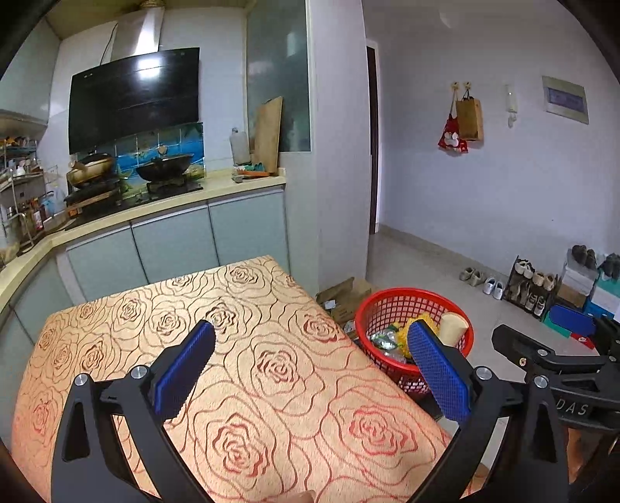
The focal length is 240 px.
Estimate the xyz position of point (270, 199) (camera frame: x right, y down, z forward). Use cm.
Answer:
(-18.7, -28.2, 112.2)

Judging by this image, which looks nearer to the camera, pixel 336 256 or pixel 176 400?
pixel 176 400

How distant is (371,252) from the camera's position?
2.095 metres

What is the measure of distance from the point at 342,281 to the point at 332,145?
2.221 feet

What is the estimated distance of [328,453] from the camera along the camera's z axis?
17.8cm

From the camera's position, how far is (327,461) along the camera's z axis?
0.556 ft

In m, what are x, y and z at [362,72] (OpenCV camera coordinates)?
(0.241, -0.837, 0.819)

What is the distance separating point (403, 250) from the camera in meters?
2.116

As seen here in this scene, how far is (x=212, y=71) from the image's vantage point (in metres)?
1.099

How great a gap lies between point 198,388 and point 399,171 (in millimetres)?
2344

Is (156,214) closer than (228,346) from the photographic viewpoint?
No

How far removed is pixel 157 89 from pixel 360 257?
1.527 m

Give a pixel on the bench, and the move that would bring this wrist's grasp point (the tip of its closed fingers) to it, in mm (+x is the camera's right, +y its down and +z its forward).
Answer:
(128,341), offset (-308, 108, 171)

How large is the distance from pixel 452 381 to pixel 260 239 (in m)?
1.152

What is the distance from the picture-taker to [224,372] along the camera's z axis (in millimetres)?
275

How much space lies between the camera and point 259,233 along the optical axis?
115.4 centimetres

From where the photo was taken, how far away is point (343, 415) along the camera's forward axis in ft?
0.720

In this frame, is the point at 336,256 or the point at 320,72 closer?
the point at 320,72
